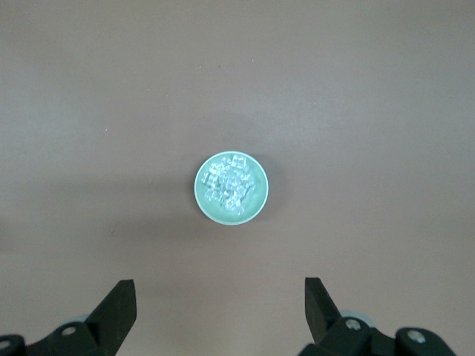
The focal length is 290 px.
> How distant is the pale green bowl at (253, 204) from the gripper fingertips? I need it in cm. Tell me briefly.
About 38.7cm straight-line.
